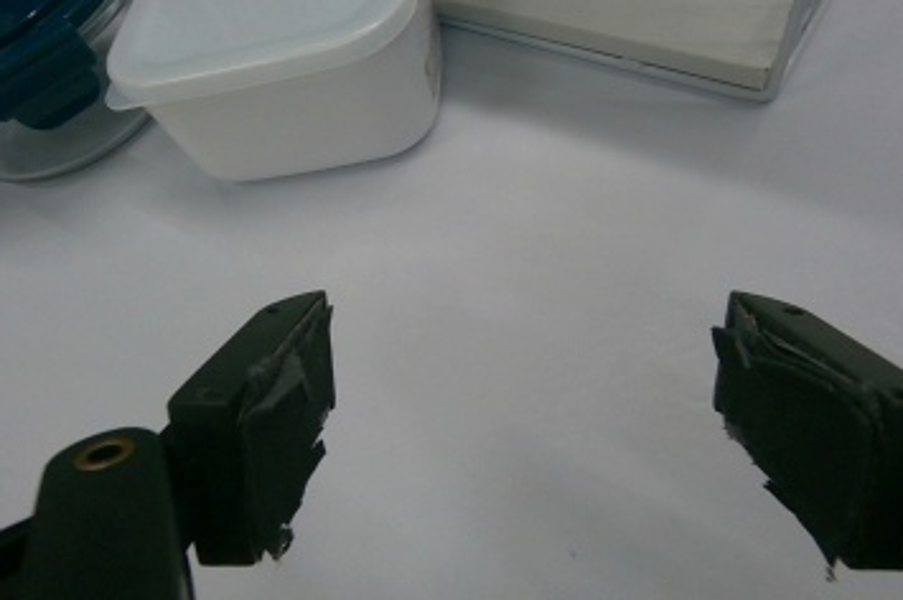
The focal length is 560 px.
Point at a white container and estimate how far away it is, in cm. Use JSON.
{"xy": [275, 72], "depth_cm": 19.5}
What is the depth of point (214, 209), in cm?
25.1
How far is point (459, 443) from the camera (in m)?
0.177
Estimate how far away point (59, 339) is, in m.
0.230
